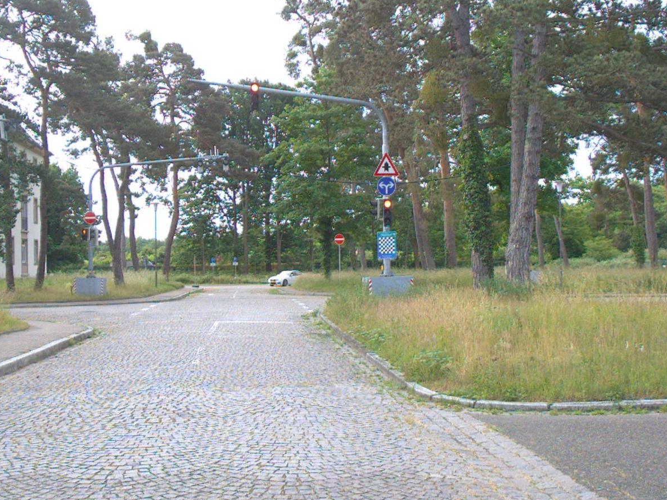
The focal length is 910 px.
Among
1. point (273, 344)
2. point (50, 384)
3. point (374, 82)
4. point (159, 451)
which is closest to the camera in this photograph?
point (159, 451)

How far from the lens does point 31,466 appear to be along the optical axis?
7.08 m

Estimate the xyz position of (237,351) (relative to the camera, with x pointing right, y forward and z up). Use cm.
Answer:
(-175, 1650, -177)

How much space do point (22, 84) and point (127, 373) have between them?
117 feet

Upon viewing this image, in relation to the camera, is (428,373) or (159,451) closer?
(159,451)

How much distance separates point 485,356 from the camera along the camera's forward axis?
38.3ft

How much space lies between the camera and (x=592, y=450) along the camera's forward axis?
25.3 feet

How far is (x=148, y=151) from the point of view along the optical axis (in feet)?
163

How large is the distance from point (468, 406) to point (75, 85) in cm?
3904

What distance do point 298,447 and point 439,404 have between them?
3.54m

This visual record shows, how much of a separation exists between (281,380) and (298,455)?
206 inches

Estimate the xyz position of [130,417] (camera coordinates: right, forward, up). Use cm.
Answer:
(-209, 930, -165)

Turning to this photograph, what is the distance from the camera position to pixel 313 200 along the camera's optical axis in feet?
188

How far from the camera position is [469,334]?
12.6m

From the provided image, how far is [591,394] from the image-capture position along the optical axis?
10.3m

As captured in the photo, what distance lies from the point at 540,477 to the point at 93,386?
7060mm

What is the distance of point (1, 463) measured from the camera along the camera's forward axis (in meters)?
7.17

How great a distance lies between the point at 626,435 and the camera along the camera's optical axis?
825 cm

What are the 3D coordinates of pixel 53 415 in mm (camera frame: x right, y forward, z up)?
(-2998, 9610, -1695)

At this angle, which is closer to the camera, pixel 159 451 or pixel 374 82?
pixel 159 451

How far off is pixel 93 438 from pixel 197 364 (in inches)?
238

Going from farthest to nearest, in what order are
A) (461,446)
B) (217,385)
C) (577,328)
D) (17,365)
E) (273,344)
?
(273,344) → (17,365) → (577,328) → (217,385) → (461,446)

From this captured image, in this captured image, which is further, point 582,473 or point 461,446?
point 461,446
